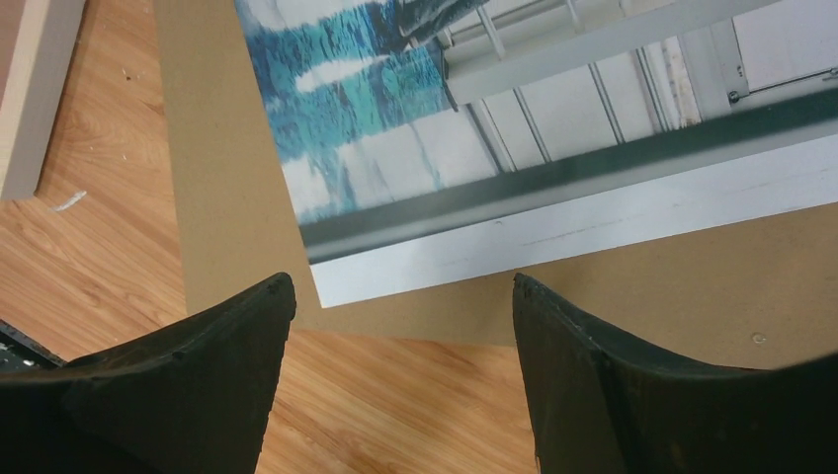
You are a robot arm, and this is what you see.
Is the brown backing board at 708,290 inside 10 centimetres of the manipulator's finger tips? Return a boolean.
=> False
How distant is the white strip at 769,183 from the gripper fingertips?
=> 16.0 centimetres.
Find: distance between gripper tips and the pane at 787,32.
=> 18.4 centimetres.
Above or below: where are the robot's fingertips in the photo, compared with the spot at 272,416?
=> Above.
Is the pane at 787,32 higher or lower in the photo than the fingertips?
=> Higher.
